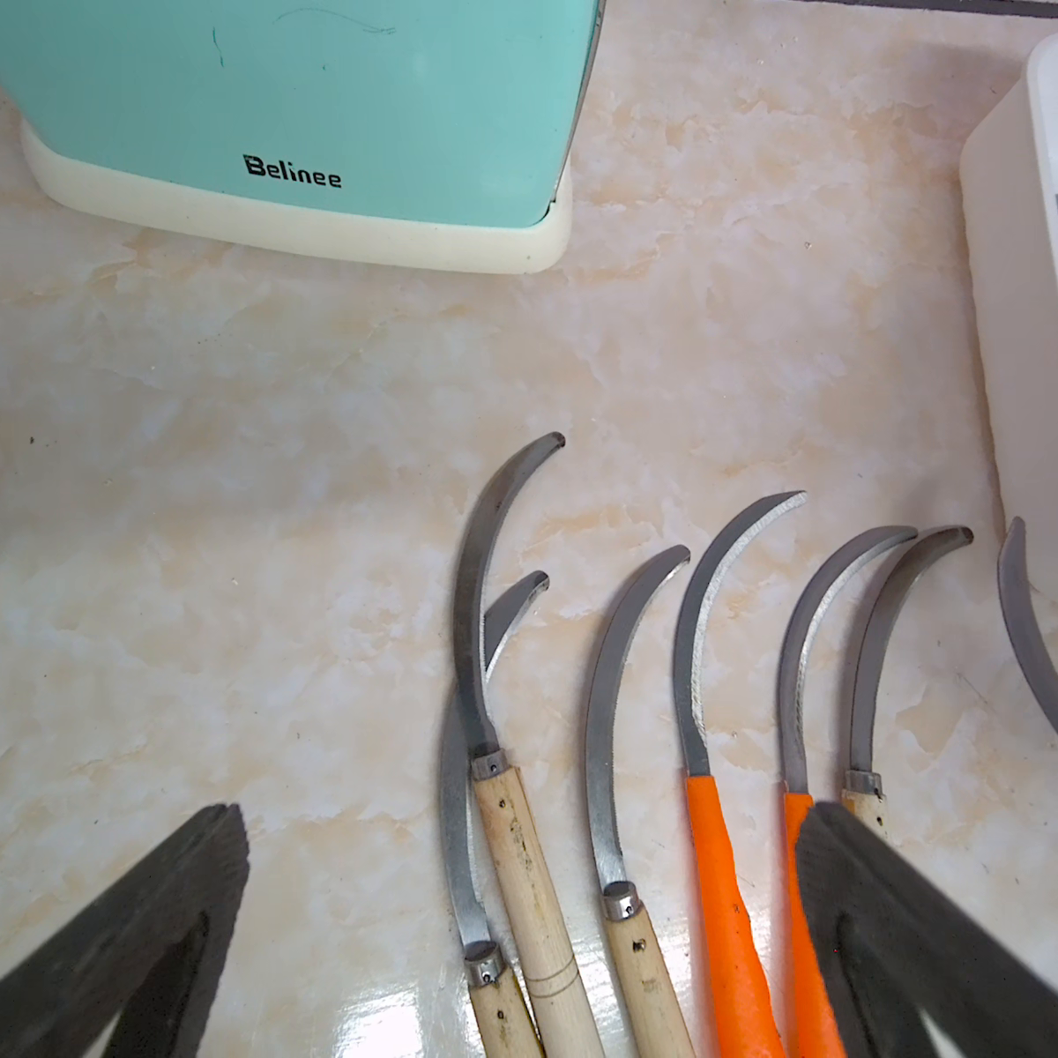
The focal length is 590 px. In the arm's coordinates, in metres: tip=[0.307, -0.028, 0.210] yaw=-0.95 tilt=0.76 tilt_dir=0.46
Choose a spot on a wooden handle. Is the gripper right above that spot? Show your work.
Wooden handle: at (510, 831)
Where the gripper would land: (453, 739)
Offset right in the image: about 0.026 m
Offset up in the image: about -0.034 m
Image right, in the arm's axes = (cos(yaw), sin(yaw)) = (cos(-0.95), sin(-0.95)) = (0.582, -0.813)
Image up, in the arm's axes = (-sin(yaw), cos(yaw)) = (0.813, 0.582)
Move = offset right * image right + offset up * image up = 0.026 * (0.582, -0.813) + (-0.034) * (0.813, 0.582) = (-0.013, -0.041) m
New position = tip + move = (0.307, -0.028) + (-0.013, -0.041) = (0.294, -0.069) m
Length of the move = sqrt((-0.013)^2 + (-0.041)^2) = 0.043 m
Lined up (within 0.02 m)? 0.043 >= 0.02, so no
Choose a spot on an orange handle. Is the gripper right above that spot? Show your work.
Orange handle: at (746, 1008)
Where the gripper would land: (453, 739)
Offset right in the image: about 0.132 m
Offset up in the image: about -0.106 m
Image right, in the arm's axes = (cos(yaw), sin(yaw)) = (cos(-0.95), sin(-0.95)) = (0.582, -0.813)
Image up, in the arm's axes = (-sin(yaw), cos(yaw)) = (0.813, 0.582)
Move = offset right * image right + offset up * image up = 0.132 * (0.582, -0.813) + (-0.106) * (0.813, 0.582) = (-0.009, -0.169) m
New position = tip + move = (0.307, -0.028) + (-0.009, -0.169) = (0.298, -0.197) m
Length of the move = sqrt((-0.009)^2 + (-0.169)^2) = 0.169 m
Lined up (within 0.02 m)? 0.169 >= 0.02, so no
